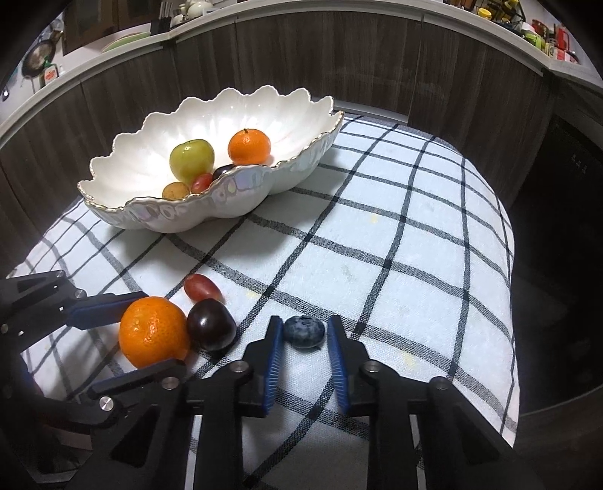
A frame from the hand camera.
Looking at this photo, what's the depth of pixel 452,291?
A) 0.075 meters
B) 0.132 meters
B

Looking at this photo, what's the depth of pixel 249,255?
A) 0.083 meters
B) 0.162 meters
B

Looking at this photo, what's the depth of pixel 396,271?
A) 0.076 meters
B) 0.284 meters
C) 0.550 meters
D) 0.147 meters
D

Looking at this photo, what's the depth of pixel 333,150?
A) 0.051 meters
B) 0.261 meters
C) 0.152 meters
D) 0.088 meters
B

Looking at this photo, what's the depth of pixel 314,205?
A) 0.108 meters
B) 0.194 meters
B

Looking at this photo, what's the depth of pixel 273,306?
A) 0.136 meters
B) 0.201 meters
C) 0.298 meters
A

